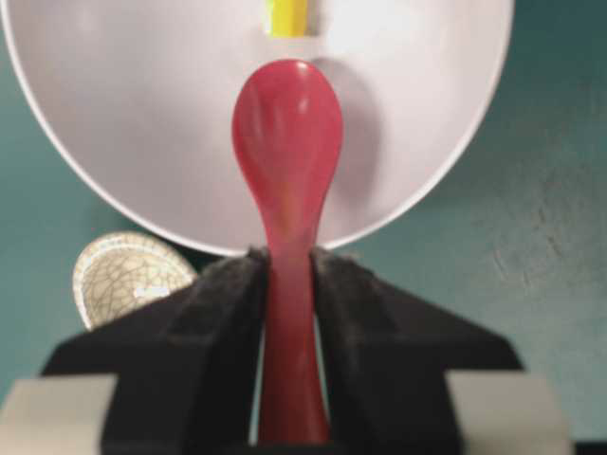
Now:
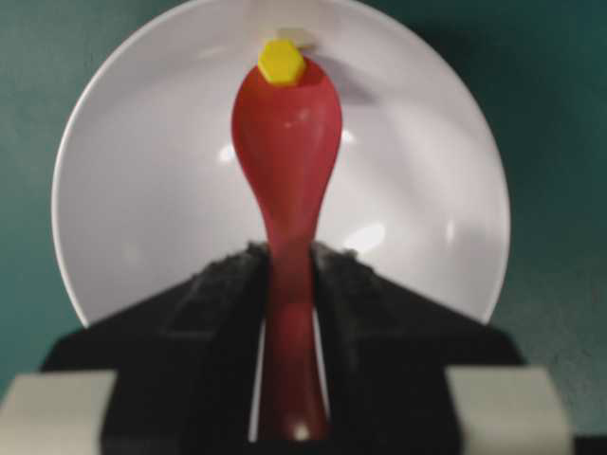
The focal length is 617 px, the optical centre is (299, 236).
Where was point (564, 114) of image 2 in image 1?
out of view
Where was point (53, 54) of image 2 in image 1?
out of view
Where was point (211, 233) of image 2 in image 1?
[185, 41]
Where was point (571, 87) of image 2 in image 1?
out of view
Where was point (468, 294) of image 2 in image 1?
[463, 98]
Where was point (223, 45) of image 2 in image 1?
out of view
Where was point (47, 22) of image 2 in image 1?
out of view
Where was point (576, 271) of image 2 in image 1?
[583, 79]
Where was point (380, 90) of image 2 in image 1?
out of view
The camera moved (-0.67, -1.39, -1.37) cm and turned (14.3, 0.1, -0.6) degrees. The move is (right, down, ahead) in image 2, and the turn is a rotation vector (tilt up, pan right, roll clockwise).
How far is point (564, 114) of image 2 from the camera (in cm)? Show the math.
Same point in image 1: out of view, so can't triangulate
Depth by eye ≈ 25.4 cm
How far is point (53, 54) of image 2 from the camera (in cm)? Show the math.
Same point in image 1: out of view, so can't triangulate
Depth by eye ≈ 27.5 cm
